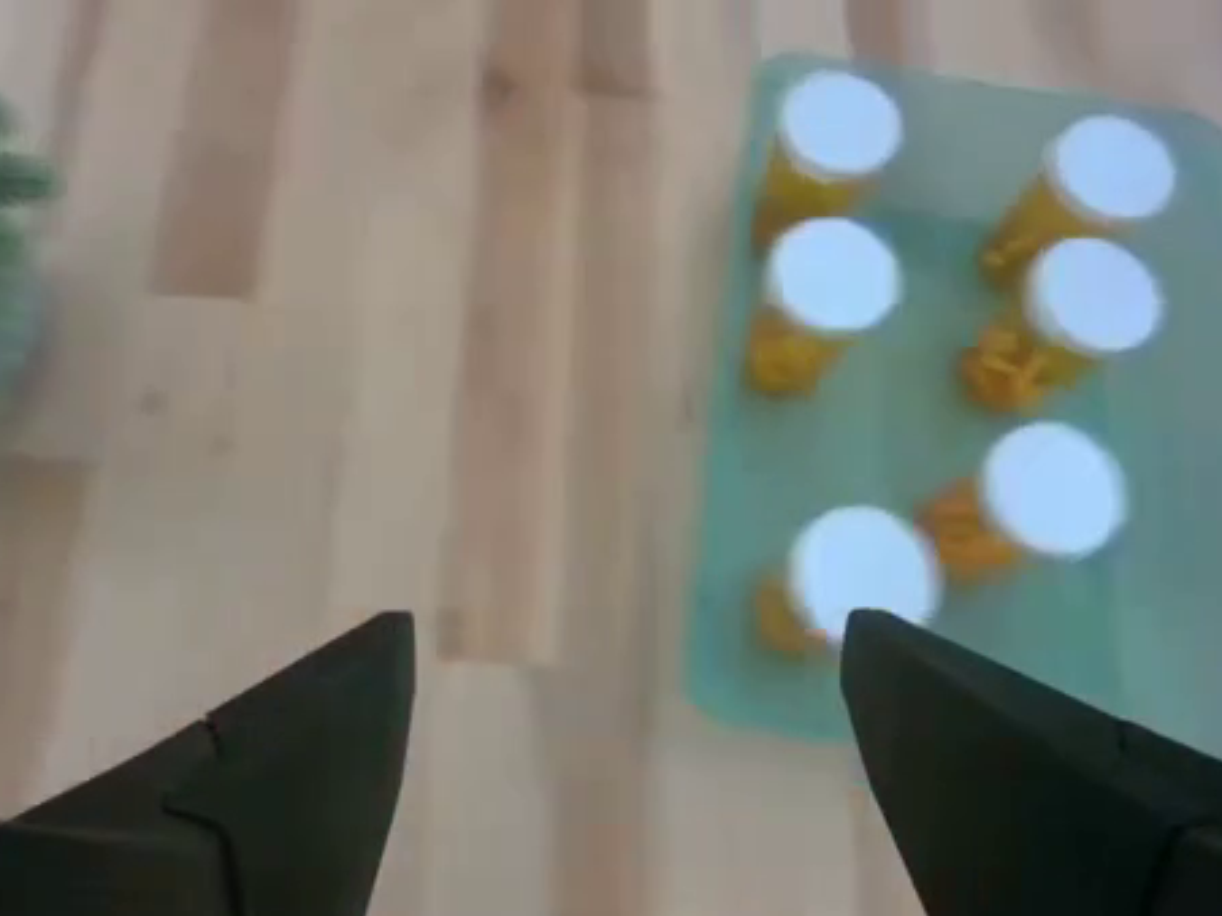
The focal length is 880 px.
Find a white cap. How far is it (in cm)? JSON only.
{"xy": [1052, 491], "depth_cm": 29.1}
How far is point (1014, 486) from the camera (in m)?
0.291
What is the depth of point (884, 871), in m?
0.317
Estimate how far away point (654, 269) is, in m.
0.389
